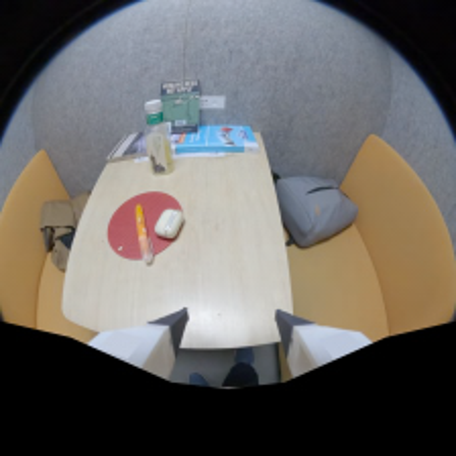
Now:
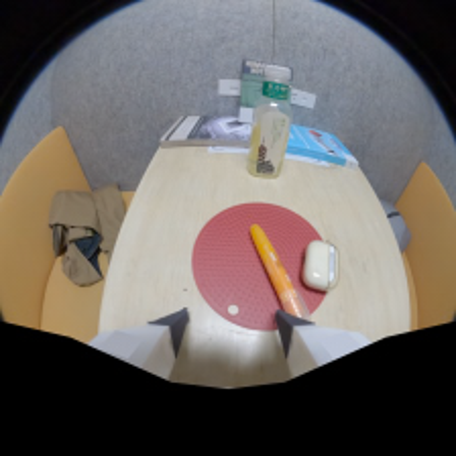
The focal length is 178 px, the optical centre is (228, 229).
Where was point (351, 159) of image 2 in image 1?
[251, 145]
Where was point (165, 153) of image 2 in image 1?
[110, 167]
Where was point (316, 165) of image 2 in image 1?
[211, 158]
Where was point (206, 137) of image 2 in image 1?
[134, 152]
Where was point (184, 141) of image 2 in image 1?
[121, 157]
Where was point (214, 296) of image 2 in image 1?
[113, 242]
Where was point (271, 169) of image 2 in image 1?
[163, 169]
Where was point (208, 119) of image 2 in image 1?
[142, 135]
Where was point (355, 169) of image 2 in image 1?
[256, 153]
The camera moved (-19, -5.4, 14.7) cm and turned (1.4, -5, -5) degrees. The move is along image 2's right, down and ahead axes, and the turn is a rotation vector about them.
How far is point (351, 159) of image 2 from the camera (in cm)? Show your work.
In image 1: (251, 145)
Lens distortion: too large to triangulate
Depth ≈ 35.9 cm
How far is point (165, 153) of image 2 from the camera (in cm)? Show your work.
In image 1: (110, 167)
Lens distortion: too large to triangulate
Depth ≈ 35.8 cm
